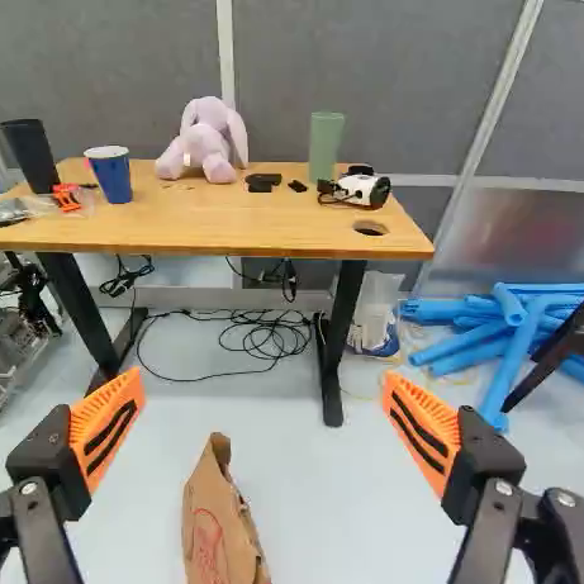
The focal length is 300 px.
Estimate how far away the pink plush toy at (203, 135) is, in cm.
93.5
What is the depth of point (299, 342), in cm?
136.5
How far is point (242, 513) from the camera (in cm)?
62.8
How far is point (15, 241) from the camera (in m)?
0.630
